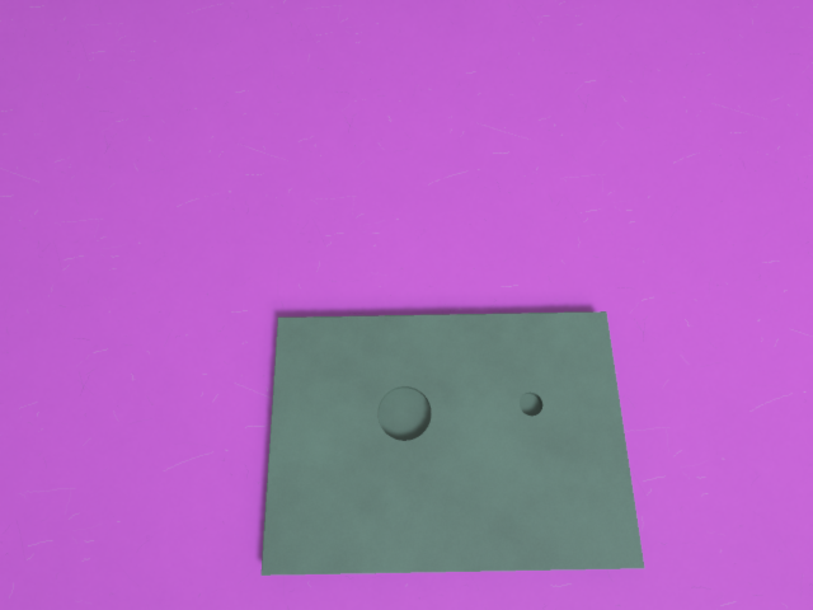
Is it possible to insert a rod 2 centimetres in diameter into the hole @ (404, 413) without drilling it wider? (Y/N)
Y.
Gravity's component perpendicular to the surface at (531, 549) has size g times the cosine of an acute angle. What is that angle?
0°.
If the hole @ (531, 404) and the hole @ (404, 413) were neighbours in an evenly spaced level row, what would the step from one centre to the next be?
7 centimetres.
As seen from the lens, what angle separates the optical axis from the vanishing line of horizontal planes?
71°.
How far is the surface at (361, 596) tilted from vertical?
90°.
